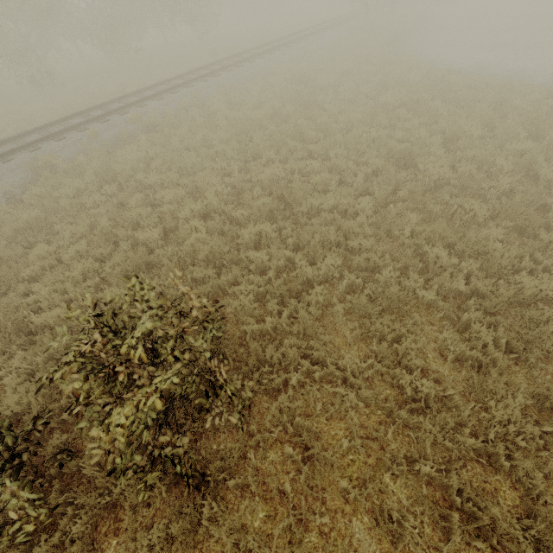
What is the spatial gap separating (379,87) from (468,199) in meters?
8.51

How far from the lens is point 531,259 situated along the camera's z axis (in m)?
5.58

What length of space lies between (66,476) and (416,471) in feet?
16.0

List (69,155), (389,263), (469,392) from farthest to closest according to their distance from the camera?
1. (69,155)
2. (389,263)
3. (469,392)

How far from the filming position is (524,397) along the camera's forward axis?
3.92m

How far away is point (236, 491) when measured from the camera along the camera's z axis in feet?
12.0

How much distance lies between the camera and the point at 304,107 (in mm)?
12250

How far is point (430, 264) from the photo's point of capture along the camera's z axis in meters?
5.54

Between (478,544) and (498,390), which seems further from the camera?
(498,390)

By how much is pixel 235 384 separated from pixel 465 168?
7790mm

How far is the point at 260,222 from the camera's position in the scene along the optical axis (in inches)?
251

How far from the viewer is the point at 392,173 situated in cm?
738

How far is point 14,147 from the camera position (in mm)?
10453

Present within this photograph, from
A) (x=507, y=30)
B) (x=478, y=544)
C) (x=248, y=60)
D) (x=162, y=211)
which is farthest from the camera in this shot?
(x=507, y=30)

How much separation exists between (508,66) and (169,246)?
18.8 meters

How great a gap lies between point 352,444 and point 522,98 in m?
14.2

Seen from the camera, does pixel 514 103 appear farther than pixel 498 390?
Yes

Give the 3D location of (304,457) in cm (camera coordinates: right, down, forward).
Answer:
(39, 251, 384)

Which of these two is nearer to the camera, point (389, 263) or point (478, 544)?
point (478, 544)

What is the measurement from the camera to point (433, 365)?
14.7ft

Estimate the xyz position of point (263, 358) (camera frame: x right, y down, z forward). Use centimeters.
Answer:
(-22, 144, 486)

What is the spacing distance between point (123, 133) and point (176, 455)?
12468mm
